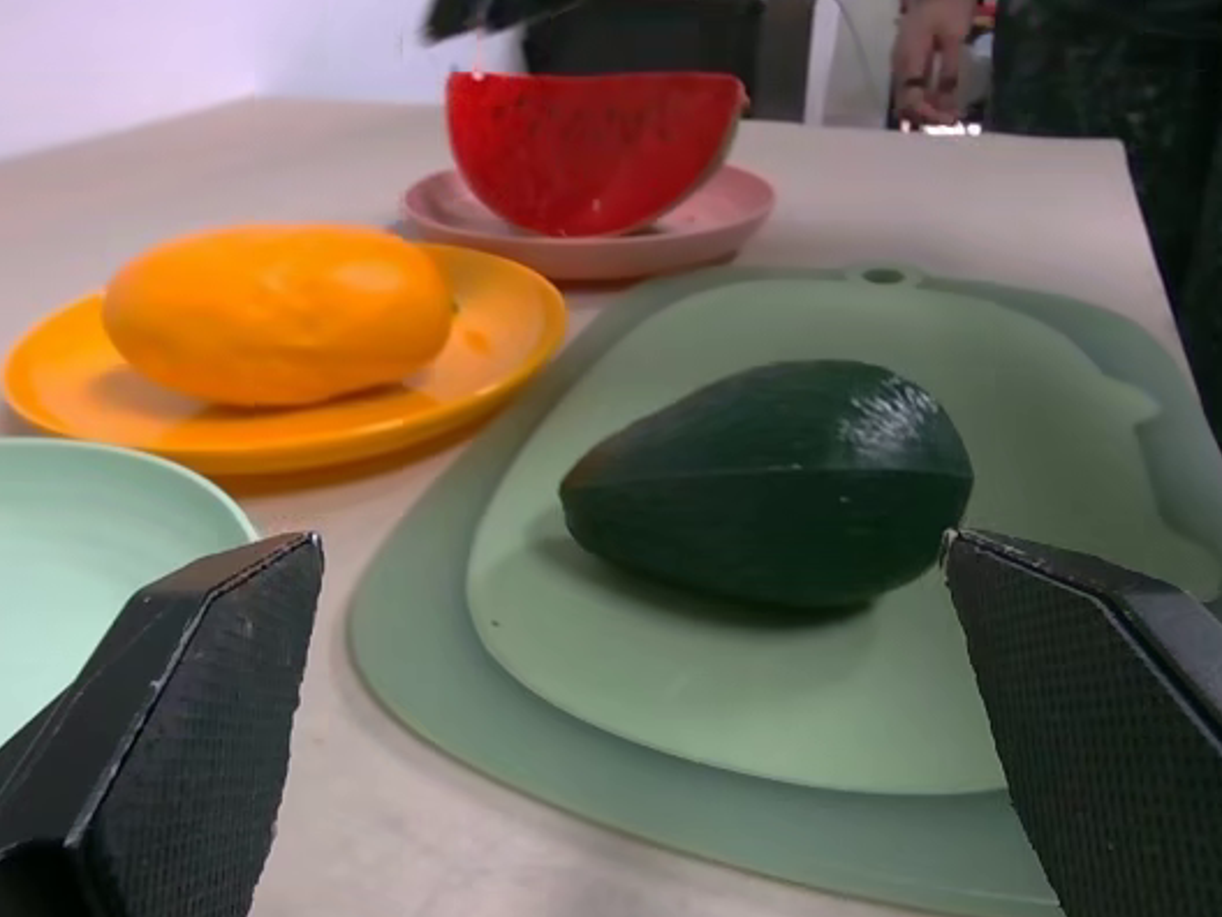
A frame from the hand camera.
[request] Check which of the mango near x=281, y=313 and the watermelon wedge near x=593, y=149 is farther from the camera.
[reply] the watermelon wedge
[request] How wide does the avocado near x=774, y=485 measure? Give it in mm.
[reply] approximately 54 mm
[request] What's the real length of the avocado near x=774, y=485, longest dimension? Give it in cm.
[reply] approximately 9.1 cm
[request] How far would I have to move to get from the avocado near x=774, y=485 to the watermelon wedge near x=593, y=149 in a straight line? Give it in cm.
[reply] approximately 30.9 cm
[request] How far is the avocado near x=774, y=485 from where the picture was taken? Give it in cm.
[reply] approximately 18.9 cm
